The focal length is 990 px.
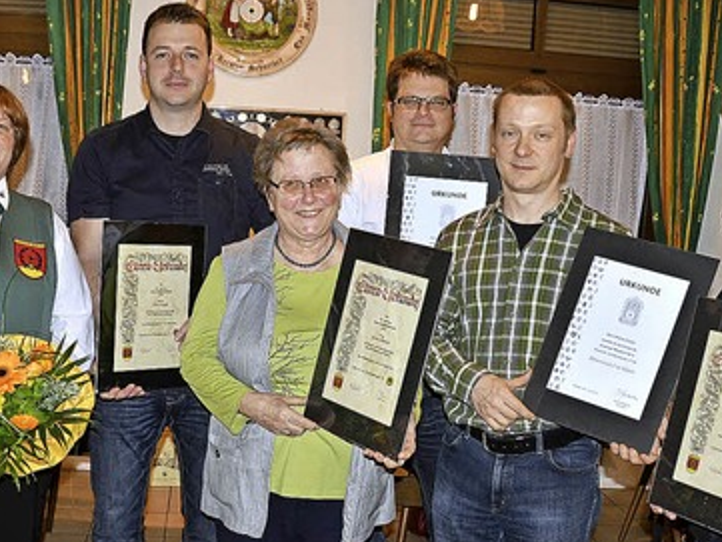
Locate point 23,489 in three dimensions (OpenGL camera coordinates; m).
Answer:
(-0.83, -0.53, -2.38)

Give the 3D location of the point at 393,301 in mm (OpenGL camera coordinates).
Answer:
(70, -67, -2221)

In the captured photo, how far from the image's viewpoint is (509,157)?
2.30 meters

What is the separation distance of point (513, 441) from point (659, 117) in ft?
13.0

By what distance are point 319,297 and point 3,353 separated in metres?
0.75

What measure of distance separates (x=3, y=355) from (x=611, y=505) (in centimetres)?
397

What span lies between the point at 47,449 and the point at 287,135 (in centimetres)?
94

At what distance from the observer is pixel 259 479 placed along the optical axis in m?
2.34

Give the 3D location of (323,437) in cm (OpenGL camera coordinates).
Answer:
(-9, -39, -235)

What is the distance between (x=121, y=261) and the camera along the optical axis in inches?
104

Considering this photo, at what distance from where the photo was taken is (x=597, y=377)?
7.11 feet

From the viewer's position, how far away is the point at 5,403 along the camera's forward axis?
2173mm

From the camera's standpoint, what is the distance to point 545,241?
7.53 ft

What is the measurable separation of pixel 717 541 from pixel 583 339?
21.2 inches

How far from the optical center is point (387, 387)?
222 centimetres

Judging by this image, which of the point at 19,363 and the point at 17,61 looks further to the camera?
the point at 17,61

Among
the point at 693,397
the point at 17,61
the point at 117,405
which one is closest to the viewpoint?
the point at 693,397

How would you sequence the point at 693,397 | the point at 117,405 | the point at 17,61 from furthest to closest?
the point at 17,61 → the point at 117,405 → the point at 693,397

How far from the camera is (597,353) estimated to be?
217cm

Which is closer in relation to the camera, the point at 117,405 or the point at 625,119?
the point at 117,405

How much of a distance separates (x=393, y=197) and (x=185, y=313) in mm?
701

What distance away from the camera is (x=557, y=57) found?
5918mm

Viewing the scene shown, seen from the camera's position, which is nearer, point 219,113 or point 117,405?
point 117,405
